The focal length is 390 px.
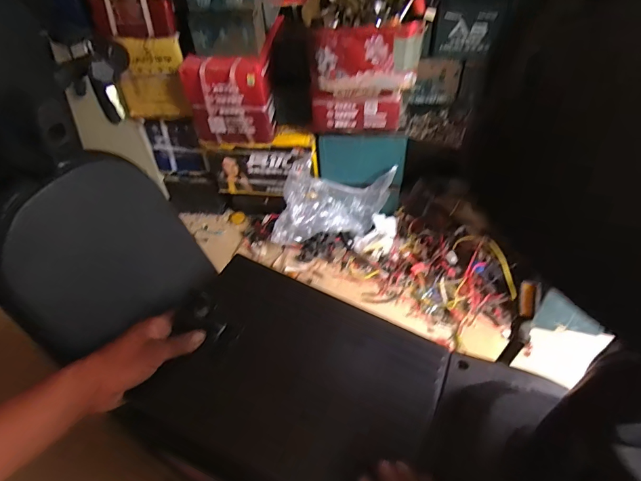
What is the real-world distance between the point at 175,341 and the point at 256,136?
0.67m

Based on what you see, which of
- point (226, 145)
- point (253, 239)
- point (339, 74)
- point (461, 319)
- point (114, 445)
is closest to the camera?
point (114, 445)

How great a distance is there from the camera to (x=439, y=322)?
949 mm

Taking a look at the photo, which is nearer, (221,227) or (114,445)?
(114,445)

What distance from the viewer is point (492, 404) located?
431 millimetres

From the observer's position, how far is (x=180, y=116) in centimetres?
109.7

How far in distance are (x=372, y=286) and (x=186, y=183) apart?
0.66m

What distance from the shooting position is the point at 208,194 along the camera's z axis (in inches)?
49.65

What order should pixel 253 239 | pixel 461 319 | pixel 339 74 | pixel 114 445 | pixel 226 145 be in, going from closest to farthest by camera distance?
pixel 114 445, pixel 339 74, pixel 461 319, pixel 226 145, pixel 253 239

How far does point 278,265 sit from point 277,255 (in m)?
0.04

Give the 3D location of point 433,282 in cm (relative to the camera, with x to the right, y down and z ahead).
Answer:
(29.2, 10.9, 101.2)

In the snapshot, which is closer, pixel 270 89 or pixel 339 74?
pixel 339 74

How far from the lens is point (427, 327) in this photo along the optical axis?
3.091 ft

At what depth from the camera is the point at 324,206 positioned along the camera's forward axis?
1.09 meters

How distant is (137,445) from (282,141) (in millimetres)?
742

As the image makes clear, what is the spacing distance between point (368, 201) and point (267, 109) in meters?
0.35

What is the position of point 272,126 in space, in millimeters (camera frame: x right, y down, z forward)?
(-124, -297, 1023)

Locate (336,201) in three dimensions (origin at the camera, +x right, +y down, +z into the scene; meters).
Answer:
(0.044, -0.108, 1.089)

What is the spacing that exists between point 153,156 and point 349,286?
0.72 metres

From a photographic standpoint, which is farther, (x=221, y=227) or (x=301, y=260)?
(x=221, y=227)

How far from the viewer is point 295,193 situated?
106.5 cm

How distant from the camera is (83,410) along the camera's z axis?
0.40 meters

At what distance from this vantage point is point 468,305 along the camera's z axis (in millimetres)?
953
